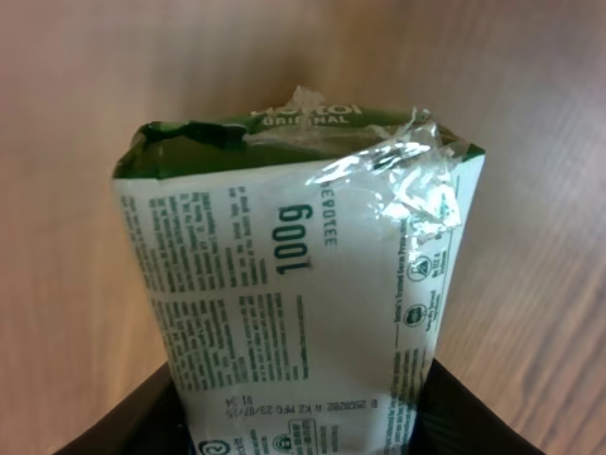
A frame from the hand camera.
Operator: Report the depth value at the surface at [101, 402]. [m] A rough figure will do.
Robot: 0.17 m.
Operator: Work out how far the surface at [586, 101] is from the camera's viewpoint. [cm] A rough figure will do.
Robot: 12 cm.
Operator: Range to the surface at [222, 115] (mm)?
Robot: 121 mm.
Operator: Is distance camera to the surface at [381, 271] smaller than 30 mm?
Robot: No.
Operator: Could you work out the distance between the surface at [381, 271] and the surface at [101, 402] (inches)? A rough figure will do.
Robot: 6 in.
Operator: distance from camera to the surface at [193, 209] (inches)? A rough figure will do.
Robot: 2 in.
